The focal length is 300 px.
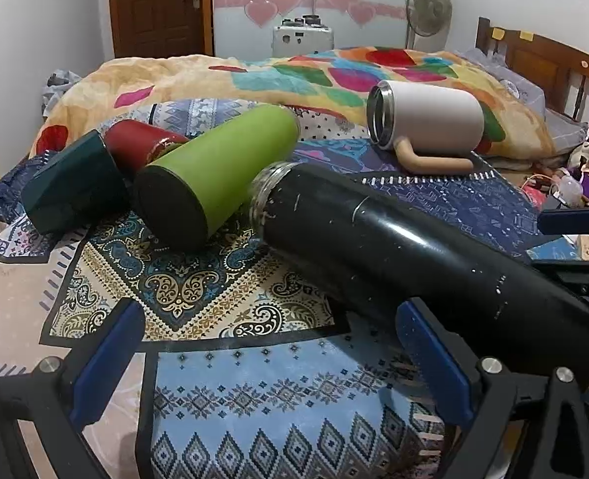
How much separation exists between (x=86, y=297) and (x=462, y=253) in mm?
212

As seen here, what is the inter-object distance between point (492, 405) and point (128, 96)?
2.311 ft

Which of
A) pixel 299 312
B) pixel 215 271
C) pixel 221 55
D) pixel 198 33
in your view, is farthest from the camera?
pixel 198 33

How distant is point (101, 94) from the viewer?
0.551m

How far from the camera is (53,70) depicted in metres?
1.202

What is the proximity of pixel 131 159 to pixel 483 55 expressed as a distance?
1.521 meters

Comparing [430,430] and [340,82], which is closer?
[430,430]

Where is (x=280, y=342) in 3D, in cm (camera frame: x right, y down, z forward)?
(-0.7, 5.4, 15.2)

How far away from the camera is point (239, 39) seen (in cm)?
172.3

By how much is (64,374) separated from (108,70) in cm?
85.9

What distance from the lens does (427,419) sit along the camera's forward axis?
0.378 feet

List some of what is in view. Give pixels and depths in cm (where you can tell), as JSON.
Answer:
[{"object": "wooden headboard", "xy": [567, 78]}, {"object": "dark green cup", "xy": [73, 187], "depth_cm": 18.9}, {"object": "green tumbler", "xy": [217, 172], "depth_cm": 18.8}, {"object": "red cup", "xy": [143, 142], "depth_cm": 22.2}, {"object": "tan handle", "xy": [436, 164], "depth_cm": 29.0}, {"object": "long black flask", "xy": [409, 256], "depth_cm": 12.0}]

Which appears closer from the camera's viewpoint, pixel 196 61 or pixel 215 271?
pixel 215 271

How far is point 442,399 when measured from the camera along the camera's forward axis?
2.91 inches

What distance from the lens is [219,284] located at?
0.181 metres

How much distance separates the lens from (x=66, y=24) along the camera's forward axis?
121.5 centimetres

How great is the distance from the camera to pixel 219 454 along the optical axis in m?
0.104

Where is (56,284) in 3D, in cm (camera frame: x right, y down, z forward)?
(-16.8, 3.6, 16.6)
